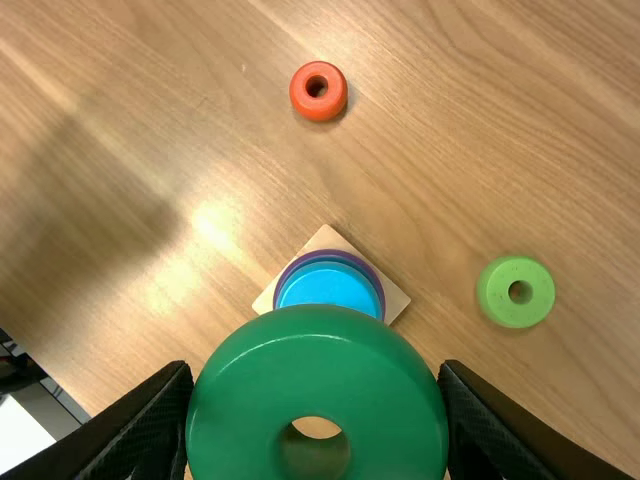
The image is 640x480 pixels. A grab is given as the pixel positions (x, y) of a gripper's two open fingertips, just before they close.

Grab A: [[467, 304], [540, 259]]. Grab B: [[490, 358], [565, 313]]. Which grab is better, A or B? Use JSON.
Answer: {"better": "A", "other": "slips"}

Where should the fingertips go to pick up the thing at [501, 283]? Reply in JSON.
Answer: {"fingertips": [[497, 338], [523, 243]]}

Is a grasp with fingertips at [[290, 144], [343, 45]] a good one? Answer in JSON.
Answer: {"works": true}

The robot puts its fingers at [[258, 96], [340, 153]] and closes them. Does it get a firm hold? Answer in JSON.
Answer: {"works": false, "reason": "slips"}

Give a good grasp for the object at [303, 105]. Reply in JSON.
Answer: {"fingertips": [[277, 103], [360, 88]]}

